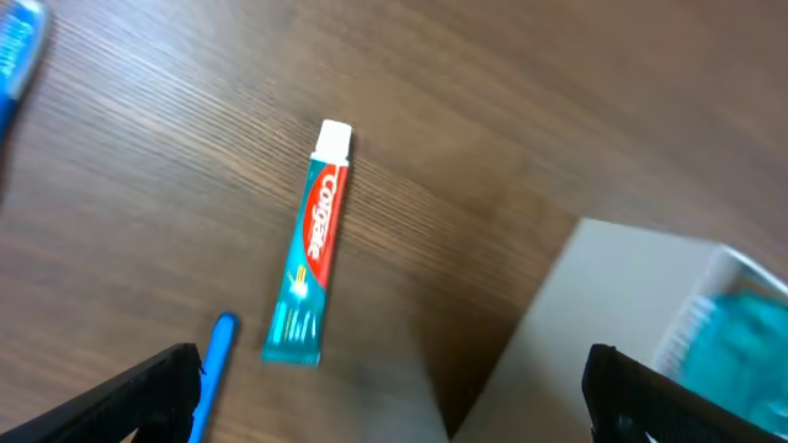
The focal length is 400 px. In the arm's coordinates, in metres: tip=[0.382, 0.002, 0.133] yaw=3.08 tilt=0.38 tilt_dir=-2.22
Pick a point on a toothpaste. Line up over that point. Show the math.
Toothpaste: at (317, 247)
Where the gripper would land: (339, 243)
Offset right in the image: about -0.013 m
Offset up in the image: about 0.002 m
Image right, in the arm's axes = (cos(yaw), sin(yaw)) = (cos(3.08), sin(3.08)) = (-0.998, 0.062)
Image up, in the arm's axes = (-sin(yaw), cos(yaw)) = (-0.062, -0.998)
Move = offset right * image right + offset up * image up = -0.013 * (-0.998, 0.062) + 0.002 * (-0.062, -0.998) = (0.013, -0.003) m
Target = tip + move = (0.382, 0.002) + (0.013, -0.003) = (0.395, -0.001) m
Length of the move = sqrt(0.013^2 + (-0.003)^2) = 0.013 m
Lined up to begin with (within 0.02 m)? 0.013 < 0.02, so yes
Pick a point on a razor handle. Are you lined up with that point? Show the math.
Razor handle: at (212, 374)
Where the gripper would land: (339, 243)
Offset right in the image: about -0.073 m
Offset up in the image: about -0.071 m
Image right, in the arm's axes = (cos(yaw), sin(yaw)) = (cos(3.08), sin(3.08)) = (-0.998, 0.062)
Image up, in the arm's axes = (-sin(yaw), cos(yaw)) = (-0.062, -0.998)
Move = offset right * image right + offset up * image up = -0.073 * (-0.998, 0.062) + (-0.071) * (-0.062, -0.998) = (0.077, 0.066) m
Target = tip + move = (0.382, 0.002) + (0.077, 0.066) = (0.459, 0.068) m
Length of the move = sqrt(0.077^2 + 0.066^2) = 0.101 m
Lined up (within 0.02 m)? 0.101 >= 0.02, so no
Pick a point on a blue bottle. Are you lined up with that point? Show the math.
Blue bottle: at (751, 332)
Where the gripper would land: (339, 243)
Offset right in the image: about 0.164 m
Offset up in the image: about -0.021 m
Image right, in the arm's axes = (cos(yaw), sin(yaw)) = (cos(3.08), sin(3.08)) = (-0.998, 0.062)
Image up, in the arm's axes = (-sin(yaw), cos(yaw)) = (-0.062, -0.998)
Move = offset right * image right + offset up * image up = 0.164 * (-0.998, 0.062) + (-0.021) * (-0.062, -0.998) = (-0.162, 0.031) m
Target = tip + move = (0.382, 0.002) + (-0.162, 0.031) = (0.220, 0.033) m
Length of the move = sqrt((-0.162)^2 + 0.031^2) = 0.165 m
Lined up (within 0.02 m)? 0.165 >= 0.02, so no
